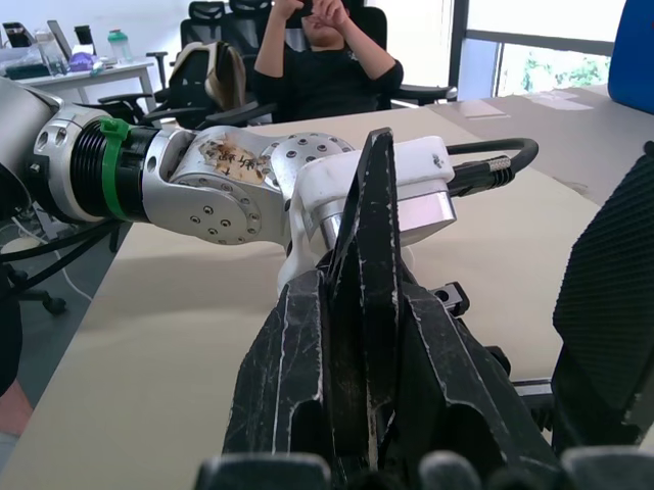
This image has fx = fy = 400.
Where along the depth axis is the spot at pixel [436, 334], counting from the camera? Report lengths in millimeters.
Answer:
68 mm
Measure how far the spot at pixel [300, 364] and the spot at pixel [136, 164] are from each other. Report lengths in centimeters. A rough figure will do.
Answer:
18 cm
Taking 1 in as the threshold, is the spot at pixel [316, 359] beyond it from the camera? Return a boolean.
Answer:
true
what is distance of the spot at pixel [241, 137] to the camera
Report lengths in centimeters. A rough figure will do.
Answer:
22 cm
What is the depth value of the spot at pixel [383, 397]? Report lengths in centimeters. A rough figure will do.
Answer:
7 cm
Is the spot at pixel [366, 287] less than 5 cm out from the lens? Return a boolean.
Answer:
false
